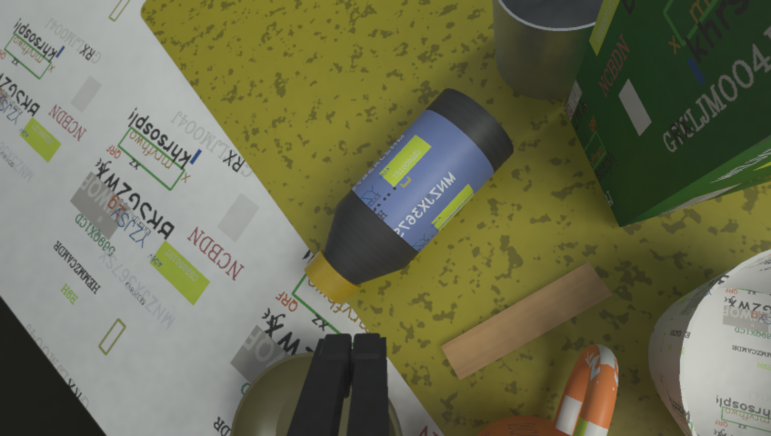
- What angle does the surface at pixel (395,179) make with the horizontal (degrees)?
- 5°
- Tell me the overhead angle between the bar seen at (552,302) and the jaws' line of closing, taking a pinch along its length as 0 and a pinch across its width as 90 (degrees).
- 28°
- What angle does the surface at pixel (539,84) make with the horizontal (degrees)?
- 88°
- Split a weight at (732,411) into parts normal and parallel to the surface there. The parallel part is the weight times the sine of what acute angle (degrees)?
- 0°
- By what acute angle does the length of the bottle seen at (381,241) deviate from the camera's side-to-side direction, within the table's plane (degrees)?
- 45°
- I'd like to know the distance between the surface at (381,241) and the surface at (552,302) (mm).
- 95 mm
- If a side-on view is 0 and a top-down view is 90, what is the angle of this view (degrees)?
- 70°
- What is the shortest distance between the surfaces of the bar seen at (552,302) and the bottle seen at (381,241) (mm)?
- 47 mm
